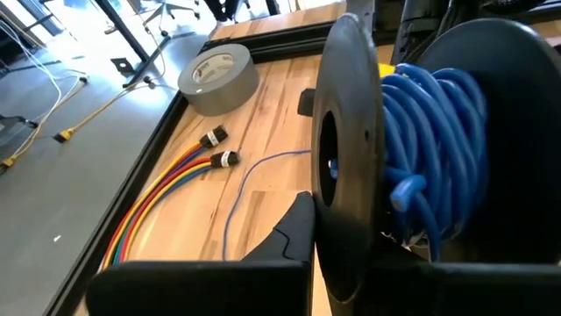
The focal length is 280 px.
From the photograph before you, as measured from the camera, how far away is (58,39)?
3.66m

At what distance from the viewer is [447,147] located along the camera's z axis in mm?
78

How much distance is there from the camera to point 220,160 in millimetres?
396

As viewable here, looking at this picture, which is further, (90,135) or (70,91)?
(70,91)

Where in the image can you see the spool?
[351,150]

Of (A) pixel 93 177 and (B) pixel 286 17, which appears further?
(A) pixel 93 177

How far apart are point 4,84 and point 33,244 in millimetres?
3076

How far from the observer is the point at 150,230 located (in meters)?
0.38

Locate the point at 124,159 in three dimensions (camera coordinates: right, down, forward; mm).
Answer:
(-1051, -10, 1863)

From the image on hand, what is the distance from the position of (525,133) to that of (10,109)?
416.8 cm

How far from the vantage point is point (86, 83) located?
2876 mm

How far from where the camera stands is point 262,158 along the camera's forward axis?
0.40 metres

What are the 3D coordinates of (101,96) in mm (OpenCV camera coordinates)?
(-1679, -598, 2597)

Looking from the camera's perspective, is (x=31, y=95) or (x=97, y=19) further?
(x=97, y=19)

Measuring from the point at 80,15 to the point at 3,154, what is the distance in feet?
6.53

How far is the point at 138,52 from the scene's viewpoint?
2.70 m

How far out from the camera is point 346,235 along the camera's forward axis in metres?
0.07

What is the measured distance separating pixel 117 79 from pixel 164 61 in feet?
1.61
